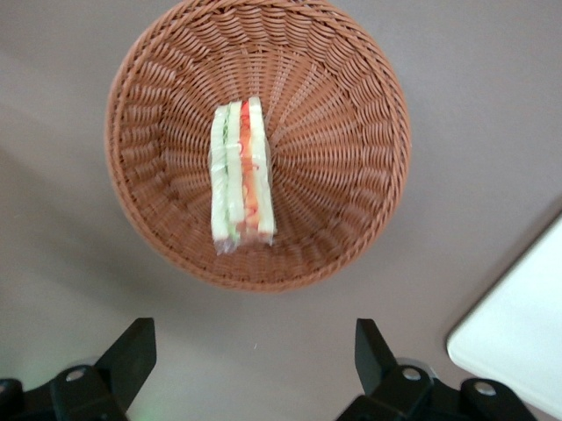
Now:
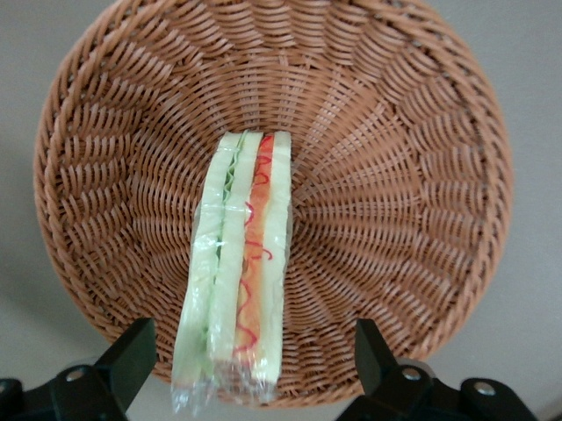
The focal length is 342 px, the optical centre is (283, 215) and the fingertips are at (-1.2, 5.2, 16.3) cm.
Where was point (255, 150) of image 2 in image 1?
[238, 112]
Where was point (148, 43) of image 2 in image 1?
[159, 60]
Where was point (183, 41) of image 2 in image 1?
[179, 54]
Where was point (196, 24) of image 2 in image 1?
[185, 41]
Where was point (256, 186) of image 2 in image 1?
[242, 131]
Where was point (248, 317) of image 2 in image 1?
[250, 200]
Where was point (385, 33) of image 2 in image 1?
[299, 19]
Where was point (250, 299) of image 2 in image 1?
[249, 191]
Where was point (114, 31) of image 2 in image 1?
[139, 56]
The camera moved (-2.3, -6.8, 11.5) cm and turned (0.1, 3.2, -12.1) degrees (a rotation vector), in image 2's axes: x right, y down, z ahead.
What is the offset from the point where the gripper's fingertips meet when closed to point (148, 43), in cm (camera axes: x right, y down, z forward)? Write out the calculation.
Match in image 1: (159, 60)
Lens distortion: small, but the shift is too small to rely on once the turn is undone
Estimated depth ≈ 19.5 cm
Right of the camera = (x − centre x) × depth / focal length = (148 − 283) × 19.5 / 342 = -7.7 cm
Down from the camera = (y − centre y) × depth / focal length = (43 − 215) × 19.5 / 342 = -9.8 cm
From the fingertips = (right, down, depth) − fingertips = (-7.7, -9.8, 19.5) − (-1.2, 5.2, 16.3) = (-6.5, -15.0, 3.2) cm
Between the fingers? no
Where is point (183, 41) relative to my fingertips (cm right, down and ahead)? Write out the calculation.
Match in image 1: (179, 54)
Lens distortion: small, but the shift is too small to rely on once the turn is undone
Estimated depth ≈ 20.5 cm
Right of the camera = (x − centre x) × depth / focal length = (183 − 283) × 20.5 / 342 = -6.0 cm
Down from the camera = (y − centre y) × depth / focal length = (41 − 215) × 20.5 / 342 = -10.4 cm
From the fingertips = (right, down, depth) − fingertips = (-6.0, -10.4, 20.5) − (-1.2, 5.2, 16.3) = (-4.8, -15.6, 4.2) cm
Between the fingers? no
